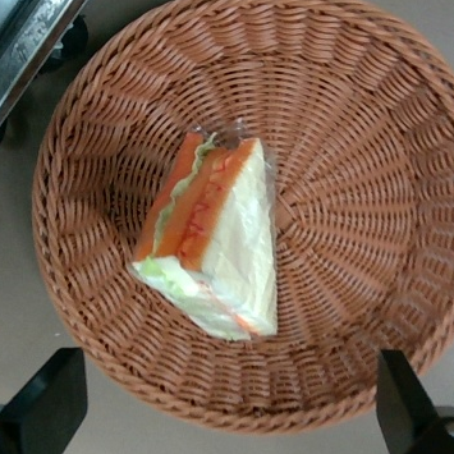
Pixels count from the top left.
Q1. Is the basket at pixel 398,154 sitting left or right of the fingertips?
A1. I'm going with right.

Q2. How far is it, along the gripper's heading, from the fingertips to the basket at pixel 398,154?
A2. 0.193 m in the pointing direction.

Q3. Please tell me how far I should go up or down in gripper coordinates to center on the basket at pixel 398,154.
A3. It's 0.052 m up in the gripper's frame.

